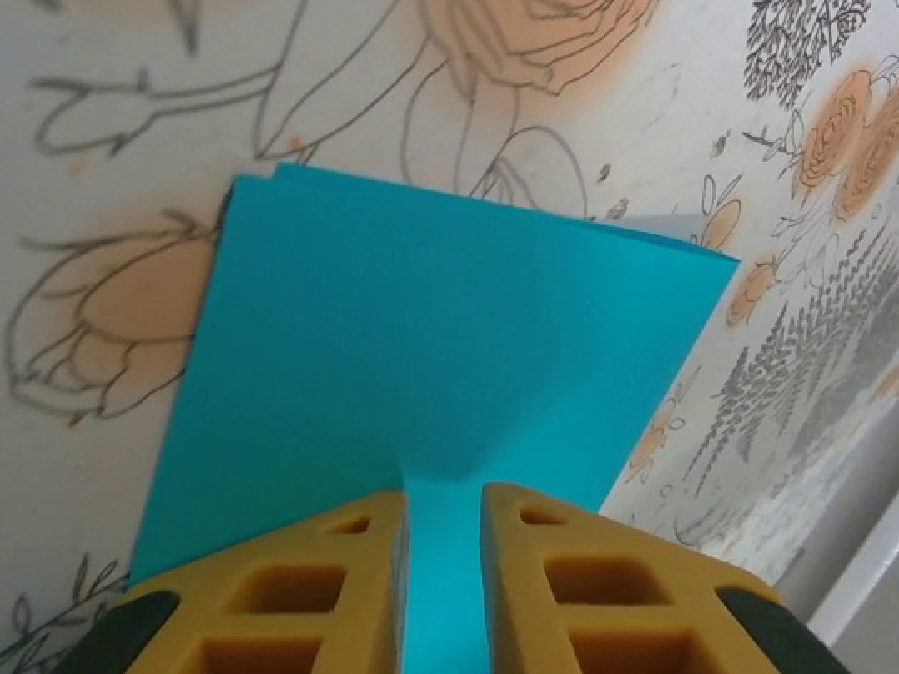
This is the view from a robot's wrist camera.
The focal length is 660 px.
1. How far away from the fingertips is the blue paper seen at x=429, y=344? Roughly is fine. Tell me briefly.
approx 31 mm
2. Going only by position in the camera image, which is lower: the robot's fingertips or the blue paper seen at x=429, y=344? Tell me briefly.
The robot's fingertips are lower in the camera image.
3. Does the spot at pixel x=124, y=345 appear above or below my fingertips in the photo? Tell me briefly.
In the photo, the spot at pixel x=124, y=345 is above the fingertips.
